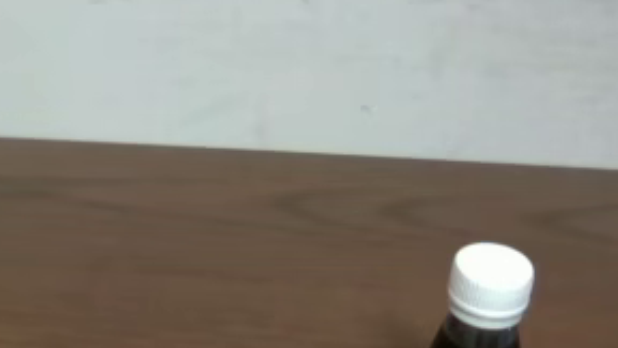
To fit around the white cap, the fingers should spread 1.1 inches.
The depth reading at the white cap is 10.1 inches.
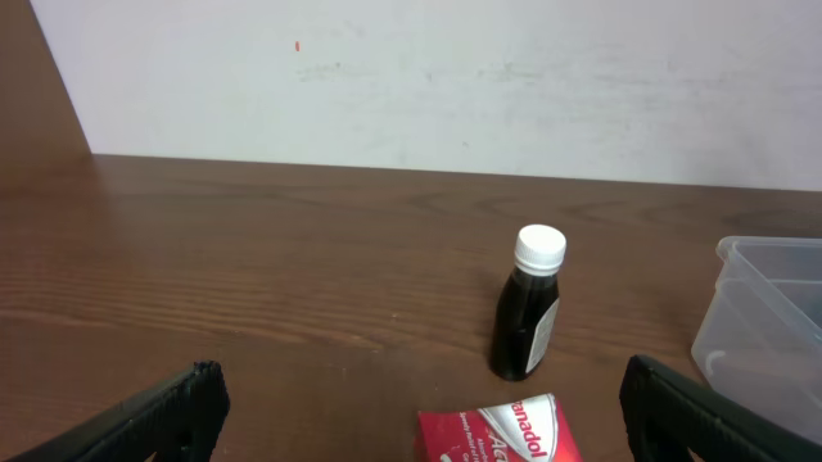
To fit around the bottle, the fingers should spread 1.5 inches.
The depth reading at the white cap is 10.1 inches.
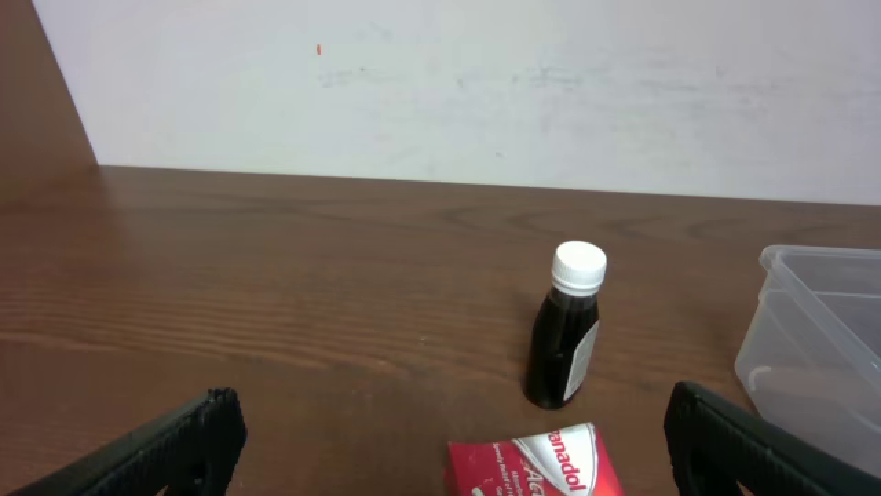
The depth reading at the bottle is 10.5 inches.
